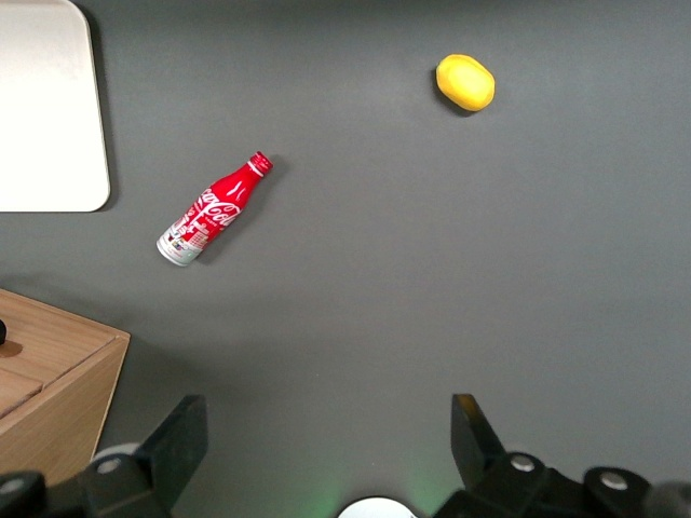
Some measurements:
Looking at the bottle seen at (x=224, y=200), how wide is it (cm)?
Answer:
I'd say 5.2 cm.
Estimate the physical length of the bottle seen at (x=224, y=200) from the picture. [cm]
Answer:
close to 19.2 cm
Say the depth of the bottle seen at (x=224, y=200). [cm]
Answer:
Approximately 53.6 cm.
